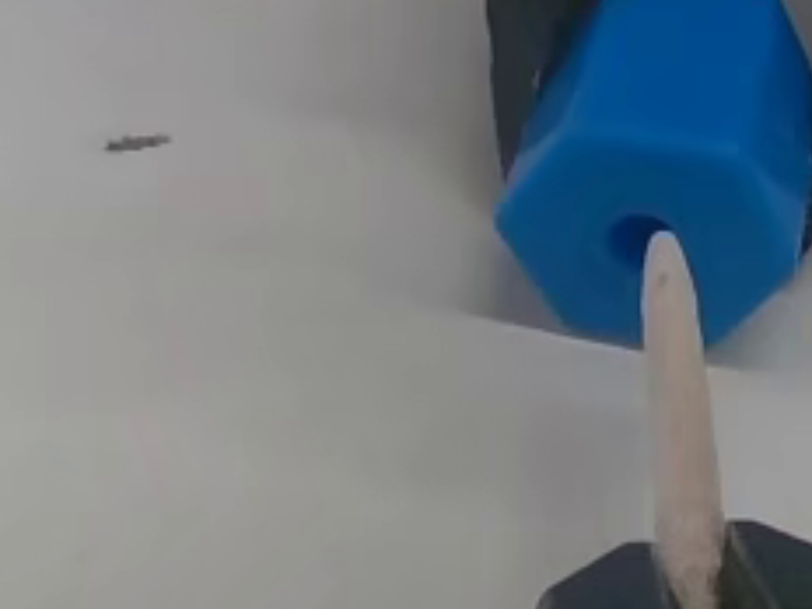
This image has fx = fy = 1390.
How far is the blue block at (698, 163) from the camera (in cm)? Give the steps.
Physical size: about 2.9 cm
Edges: (527, 131), (809, 185)
Size in pixels = sqrt((809 - 527)^2 + (185 - 131)^2) = 287 px
Distance from the camera = focal length * physical size / size in pixels = 1390 * 2.9 / 287 = 14.0 cm
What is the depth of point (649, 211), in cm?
13.6
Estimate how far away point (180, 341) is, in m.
0.15
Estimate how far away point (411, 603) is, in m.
0.13
